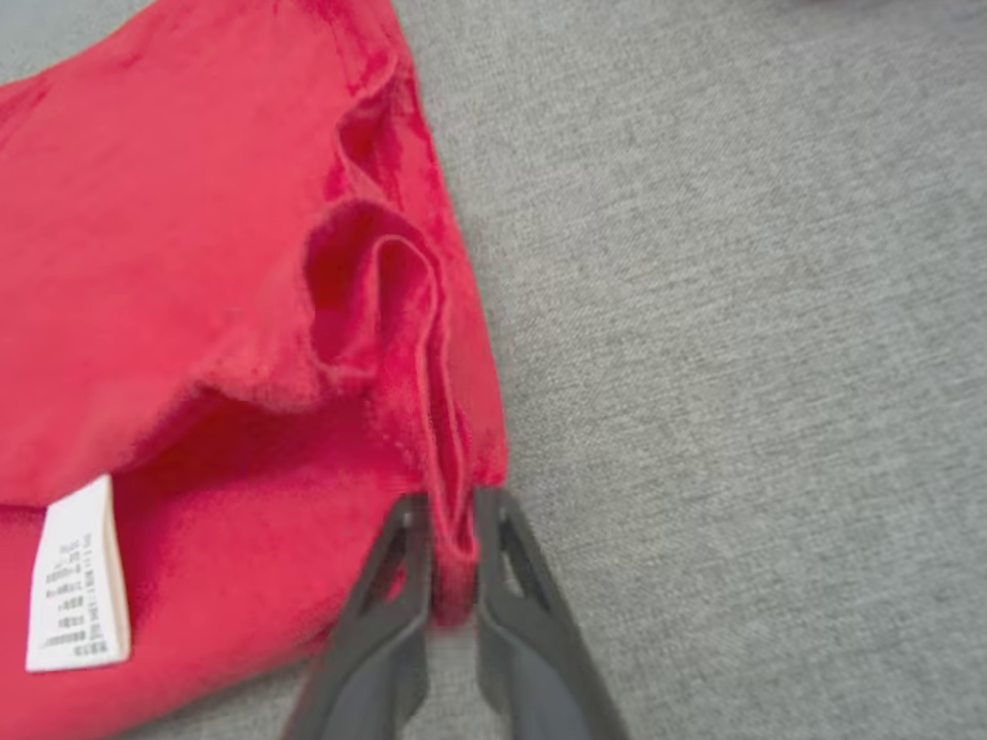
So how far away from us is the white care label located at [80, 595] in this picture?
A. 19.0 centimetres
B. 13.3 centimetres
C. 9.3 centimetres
B. 13.3 centimetres
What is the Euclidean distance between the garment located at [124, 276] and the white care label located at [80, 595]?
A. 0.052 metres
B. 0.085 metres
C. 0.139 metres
B. 0.085 metres
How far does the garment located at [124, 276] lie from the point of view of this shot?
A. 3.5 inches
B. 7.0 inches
B. 7.0 inches
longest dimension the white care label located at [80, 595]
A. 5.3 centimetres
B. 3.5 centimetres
B. 3.5 centimetres
